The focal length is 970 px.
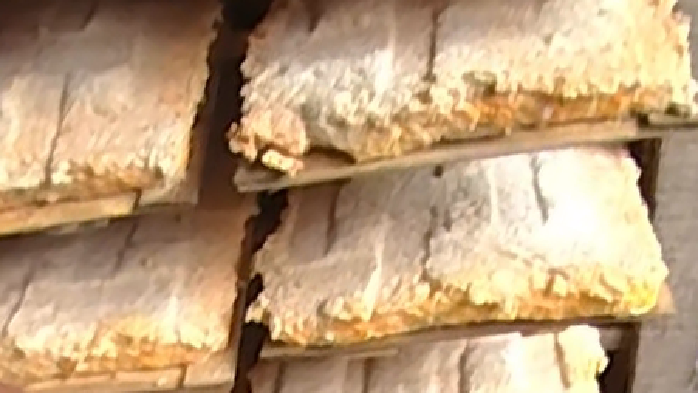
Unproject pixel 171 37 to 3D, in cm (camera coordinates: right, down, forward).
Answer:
(-10.5, -9.4, 58.3)

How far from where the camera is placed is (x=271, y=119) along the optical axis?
1.561 feet

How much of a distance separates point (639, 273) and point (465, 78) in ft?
0.51

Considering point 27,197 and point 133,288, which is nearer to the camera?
point 27,197

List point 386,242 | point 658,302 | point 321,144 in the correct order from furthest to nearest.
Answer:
1. point 386,242
2. point 658,302
3. point 321,144

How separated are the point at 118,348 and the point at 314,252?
12.2cm

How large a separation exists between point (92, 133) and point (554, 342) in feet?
1.09

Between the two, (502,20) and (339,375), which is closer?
(502,20)

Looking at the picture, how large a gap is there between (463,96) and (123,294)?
25.9 centimetres

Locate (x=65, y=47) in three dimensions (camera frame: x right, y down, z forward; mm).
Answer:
(-160, -85, 567)

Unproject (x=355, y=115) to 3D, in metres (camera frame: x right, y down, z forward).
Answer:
(0.003, -0.038, 0.453)

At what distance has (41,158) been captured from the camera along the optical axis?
1.686ft

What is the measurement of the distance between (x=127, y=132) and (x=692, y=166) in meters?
0.36

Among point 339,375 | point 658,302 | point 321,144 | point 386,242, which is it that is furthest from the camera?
point 339,375

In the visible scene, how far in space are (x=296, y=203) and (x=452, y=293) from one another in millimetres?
161

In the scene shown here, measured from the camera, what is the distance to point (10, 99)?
541 millimetres

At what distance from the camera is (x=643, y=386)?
0.73m

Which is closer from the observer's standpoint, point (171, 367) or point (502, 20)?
point (502, 20)

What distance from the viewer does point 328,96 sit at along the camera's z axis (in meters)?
0.47

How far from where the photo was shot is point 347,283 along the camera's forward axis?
542mm

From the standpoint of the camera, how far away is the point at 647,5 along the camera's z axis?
0.50 m

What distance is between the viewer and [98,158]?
0.51 m

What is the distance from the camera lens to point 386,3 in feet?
1.72
